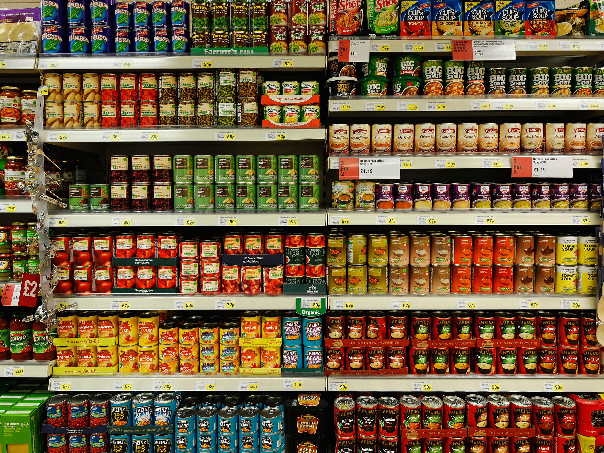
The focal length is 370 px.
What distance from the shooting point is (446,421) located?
1.95 meters

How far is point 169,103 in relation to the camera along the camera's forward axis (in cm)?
206

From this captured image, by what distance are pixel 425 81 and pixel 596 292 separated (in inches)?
59.8

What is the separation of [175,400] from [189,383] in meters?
0.12

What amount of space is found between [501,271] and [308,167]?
122 cm

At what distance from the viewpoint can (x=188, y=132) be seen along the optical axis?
2.02 metres

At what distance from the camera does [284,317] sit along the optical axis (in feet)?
6.76

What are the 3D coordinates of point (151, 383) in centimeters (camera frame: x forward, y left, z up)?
(206, 84, -87)

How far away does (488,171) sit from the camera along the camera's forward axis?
8.42ft

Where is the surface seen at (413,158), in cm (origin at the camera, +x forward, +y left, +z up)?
(200, -61, 37)

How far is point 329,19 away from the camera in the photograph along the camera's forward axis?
2078 millimetres

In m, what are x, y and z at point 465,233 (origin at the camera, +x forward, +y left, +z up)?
(2.11, -0.95, -0.04)

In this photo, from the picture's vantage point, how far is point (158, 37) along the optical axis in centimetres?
208

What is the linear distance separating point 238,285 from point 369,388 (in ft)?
3.04

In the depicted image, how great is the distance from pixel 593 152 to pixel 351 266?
4.86 feet

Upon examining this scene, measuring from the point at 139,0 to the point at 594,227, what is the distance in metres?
3.28

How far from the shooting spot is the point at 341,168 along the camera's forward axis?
1.99m

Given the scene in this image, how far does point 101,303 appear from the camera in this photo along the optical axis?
206cm
